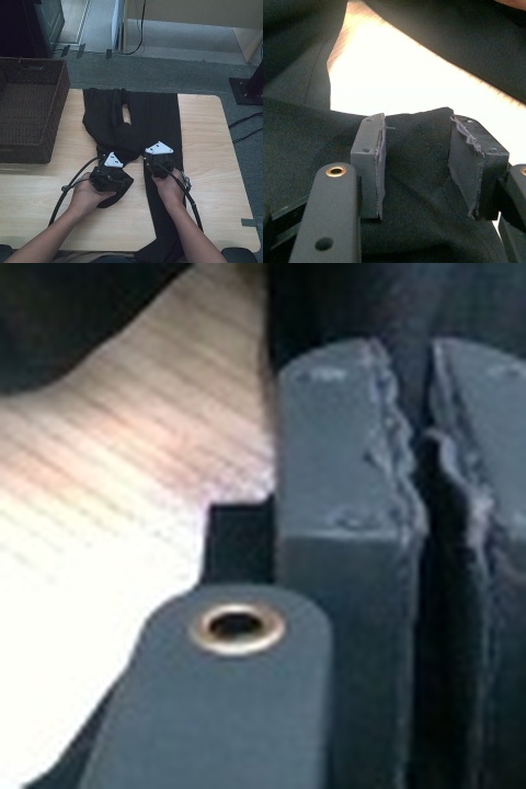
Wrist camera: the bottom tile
viewer distance to the surface at 271,625 ... 0.072 m
depth reading for the surface at 94,421 ... 0.150 m
depth at the surface at 345,292 ... 0.128 m
nearest to cam (the surface at 125,582|the surface at 453,517) ... the surface at 453,517
depth reading for the surface at 512,625 ... 0.077 m
the surface at 512,625 distance from the surface at 125,582 ... 0.075 m
the surface at 394,700 z-depth ... 0.080 m
